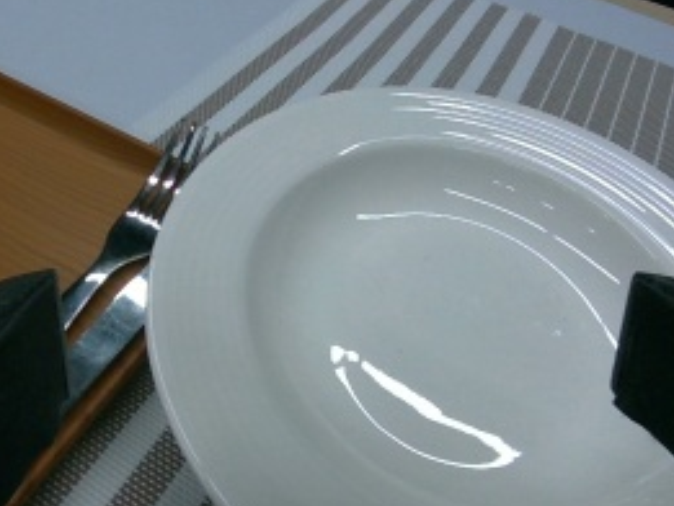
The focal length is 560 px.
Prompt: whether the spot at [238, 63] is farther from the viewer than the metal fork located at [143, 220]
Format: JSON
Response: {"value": true}

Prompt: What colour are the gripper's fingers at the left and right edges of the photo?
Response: Black

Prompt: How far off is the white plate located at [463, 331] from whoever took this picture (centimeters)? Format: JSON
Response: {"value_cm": 21}

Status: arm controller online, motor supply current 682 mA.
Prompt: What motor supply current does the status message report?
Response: 682 mA

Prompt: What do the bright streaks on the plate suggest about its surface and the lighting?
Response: The plate's glossy surface is reflecting bright light.

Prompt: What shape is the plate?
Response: The plate is round.

